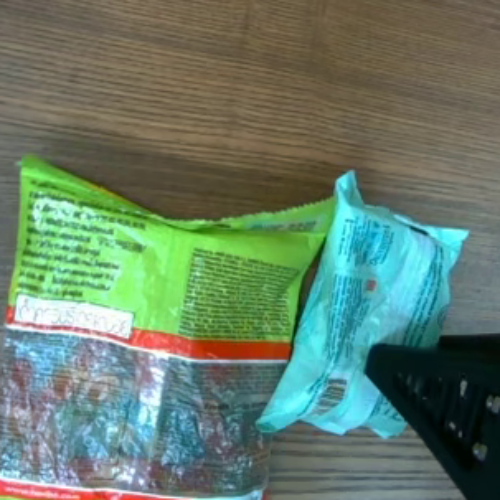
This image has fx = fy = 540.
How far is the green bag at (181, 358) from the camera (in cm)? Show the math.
Physical span ≈ 12.2 cm
Endpoints: (4, 337), (281, 371)
Span in the image = √((281 − 4)² + (371 − 337)²) = 279 px
Depth = focal length × physical span / span in the image = 540 × 12.2 / 279 = 23.6 cm
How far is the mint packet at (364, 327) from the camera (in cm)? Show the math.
Physical span ≈ 11.0 cm
Endpoints: (331, 432), (401, 215)
Span in the image = √((401 − 331)² + (432 − 215)²) = 228 px
Depth = focal length × physical span / span in the image = 540 × 11.0 / 228 = 26.1 cm
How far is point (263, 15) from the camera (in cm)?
26.6
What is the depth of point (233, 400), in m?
0.240
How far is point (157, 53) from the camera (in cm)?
25.3
